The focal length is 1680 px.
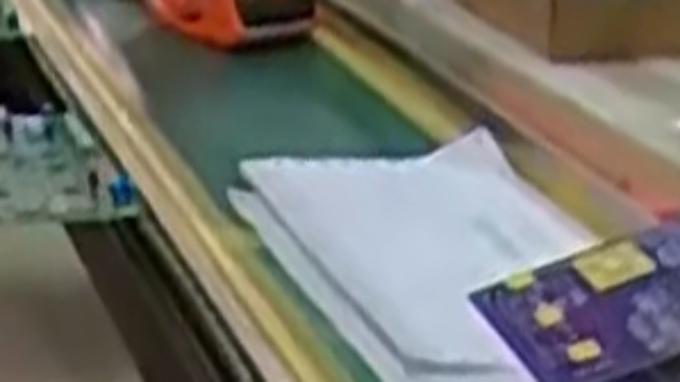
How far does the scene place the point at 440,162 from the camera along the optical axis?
873 millimetres

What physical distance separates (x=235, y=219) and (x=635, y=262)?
178 mm

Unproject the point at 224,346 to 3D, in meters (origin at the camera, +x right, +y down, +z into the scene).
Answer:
(-0.050, 0.067, 0.718)

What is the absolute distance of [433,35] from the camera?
1.040 meters

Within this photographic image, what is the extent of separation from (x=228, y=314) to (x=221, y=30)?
1.315ft

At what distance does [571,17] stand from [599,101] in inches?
2.65

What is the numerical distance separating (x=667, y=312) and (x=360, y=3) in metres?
0.503

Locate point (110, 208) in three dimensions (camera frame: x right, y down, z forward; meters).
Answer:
(-0.113, 0.008, 0.826)

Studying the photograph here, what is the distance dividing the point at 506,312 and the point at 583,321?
0.124 ft

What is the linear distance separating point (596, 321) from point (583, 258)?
0.048 meters

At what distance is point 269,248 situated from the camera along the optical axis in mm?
729

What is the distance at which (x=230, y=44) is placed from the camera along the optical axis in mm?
1101

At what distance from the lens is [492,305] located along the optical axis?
0.719 meters

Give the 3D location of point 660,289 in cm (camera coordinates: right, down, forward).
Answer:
(13.0, 4.0, 69.4)

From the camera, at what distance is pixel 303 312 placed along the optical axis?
2.230ft

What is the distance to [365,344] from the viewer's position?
0.636m

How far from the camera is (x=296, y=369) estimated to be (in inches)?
25.46

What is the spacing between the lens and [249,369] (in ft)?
2.244
